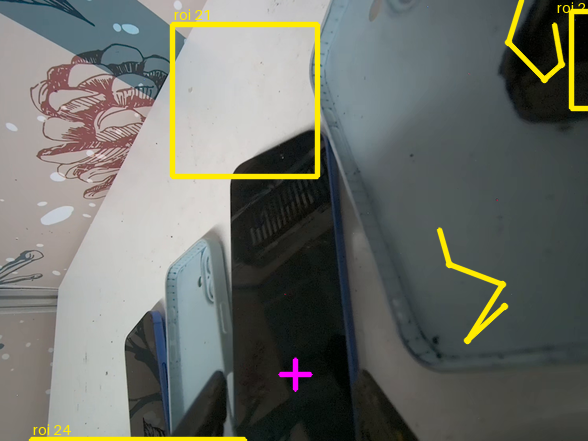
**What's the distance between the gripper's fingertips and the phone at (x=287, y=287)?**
51 millimetres.

